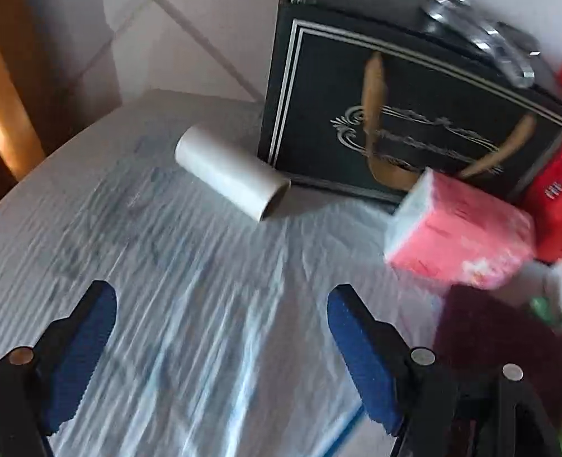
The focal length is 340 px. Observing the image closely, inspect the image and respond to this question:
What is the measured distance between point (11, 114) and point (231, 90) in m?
0.269

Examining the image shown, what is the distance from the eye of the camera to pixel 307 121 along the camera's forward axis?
0.263 metres

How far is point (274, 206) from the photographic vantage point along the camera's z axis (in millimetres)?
310

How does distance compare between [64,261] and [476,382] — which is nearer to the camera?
[476,382]

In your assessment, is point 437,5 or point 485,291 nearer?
point 437,5

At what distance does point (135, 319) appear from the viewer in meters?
0.238

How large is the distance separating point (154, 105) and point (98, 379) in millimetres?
295

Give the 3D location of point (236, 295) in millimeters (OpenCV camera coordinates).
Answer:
(-33, 53, 263)

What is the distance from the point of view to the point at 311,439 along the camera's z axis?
0.215 metres

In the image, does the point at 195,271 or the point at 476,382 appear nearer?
the point at 476,382

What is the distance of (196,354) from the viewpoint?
235 millimetres

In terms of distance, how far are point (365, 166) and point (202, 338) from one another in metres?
0.197

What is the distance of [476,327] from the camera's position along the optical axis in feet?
0.811

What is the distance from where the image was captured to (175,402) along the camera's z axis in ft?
0.703

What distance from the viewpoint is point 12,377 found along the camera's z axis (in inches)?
2.14

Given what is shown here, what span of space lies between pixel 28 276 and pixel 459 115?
377mm

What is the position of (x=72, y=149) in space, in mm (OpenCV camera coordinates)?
(-218, -81, 306)

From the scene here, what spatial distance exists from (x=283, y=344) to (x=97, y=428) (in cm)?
15.3

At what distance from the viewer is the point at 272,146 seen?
0.961 feet

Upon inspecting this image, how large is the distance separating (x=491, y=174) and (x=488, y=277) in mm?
89

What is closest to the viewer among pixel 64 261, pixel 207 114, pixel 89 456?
pixel 89 456

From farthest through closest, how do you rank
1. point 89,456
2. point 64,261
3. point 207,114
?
1. point 207,114
2. point 64,261
3. point 89,456

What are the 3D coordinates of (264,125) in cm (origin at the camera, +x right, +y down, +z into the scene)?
(-1.2, -8.5, 27.5)
